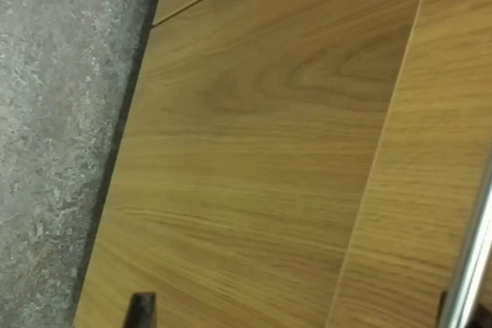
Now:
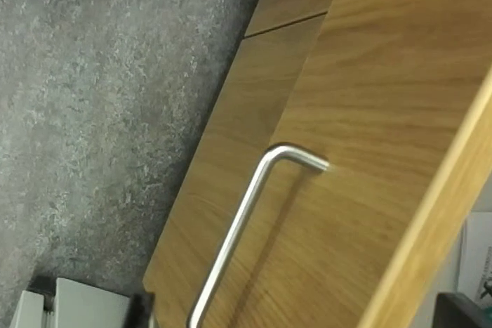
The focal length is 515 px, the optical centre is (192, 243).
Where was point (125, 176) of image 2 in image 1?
[32, 204]
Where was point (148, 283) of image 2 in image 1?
[82, 325]
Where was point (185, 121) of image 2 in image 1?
[95, 132]
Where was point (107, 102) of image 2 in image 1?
out of view
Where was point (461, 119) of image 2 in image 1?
out of view
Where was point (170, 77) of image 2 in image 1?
[70, 82]
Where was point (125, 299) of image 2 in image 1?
out of view
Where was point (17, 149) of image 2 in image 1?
out of view
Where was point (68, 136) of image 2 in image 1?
out of view
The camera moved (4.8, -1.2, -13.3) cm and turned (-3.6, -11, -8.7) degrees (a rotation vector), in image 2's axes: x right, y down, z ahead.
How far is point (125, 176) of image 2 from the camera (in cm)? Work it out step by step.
In image 1: (32, 204)
Lens distortion: small
Without the rotation = (32, 204) rotated by (3.6, 11, 8.7) degrees = (144, 158)
Disparity in x = 144 - 125 = 19 px
Pixels from centre = 144 - 192 = -48 px
Depth = (focal length * move right - pixels from centre * move ahead) / disparity = (515 * 4.8 - (-48) * (-13.3)) / 19 = (2472 - 638.4) / 19 = 1833.6 / 19 = 96.5 cm
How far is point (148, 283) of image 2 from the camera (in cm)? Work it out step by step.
In image 1: (82, 325)
Lens distortion: small
Without the rotation = (82, 325) rotated by (3.6, 11, 8.7) degrees = (174, 281)
Disparity in x = 174 - 148 = 26 px
Pixels from centre = 174 - 192 = -18 px
Depth = (focal length * move right - pixels from centre * move ahead) / disparity = (515 * 4.8 - (-18) * (-13.3)) / 26 = (2472 - 239.4) / 26 = 2232.6 / 26 = 85.9 cm
